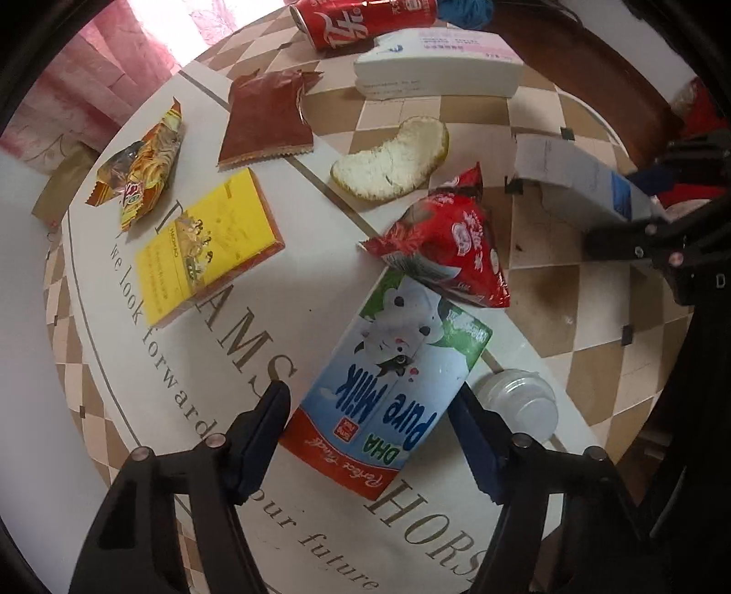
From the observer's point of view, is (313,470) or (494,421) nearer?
(494,421)

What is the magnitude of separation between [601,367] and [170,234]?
0.265 meters

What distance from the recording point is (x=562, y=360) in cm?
11.4

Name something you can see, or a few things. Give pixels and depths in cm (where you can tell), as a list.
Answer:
- clear plastic lid [519,402]
- worktop [548,283]: 11.9 cm
- milk carton [393,389]
- red snack wrapper [448,238]

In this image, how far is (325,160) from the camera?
137mm

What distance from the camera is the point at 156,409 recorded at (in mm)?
130

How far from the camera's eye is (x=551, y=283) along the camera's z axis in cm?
11.9

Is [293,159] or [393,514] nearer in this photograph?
[393,514]

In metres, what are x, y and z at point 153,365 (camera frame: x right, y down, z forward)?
(-0.132, 0.034, 0.134)

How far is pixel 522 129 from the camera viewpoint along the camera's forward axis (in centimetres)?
12.9

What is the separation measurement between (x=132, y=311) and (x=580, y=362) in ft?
0.892

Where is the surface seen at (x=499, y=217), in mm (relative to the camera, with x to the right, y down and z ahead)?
(67, -47, 125)

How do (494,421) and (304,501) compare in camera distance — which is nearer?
(494,421)

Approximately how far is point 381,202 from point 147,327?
16.0 centimetres

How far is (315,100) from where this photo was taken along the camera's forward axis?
0.143m

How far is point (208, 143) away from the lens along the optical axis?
0.149 m

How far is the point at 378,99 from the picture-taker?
139mm

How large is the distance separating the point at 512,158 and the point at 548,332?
0.321ft
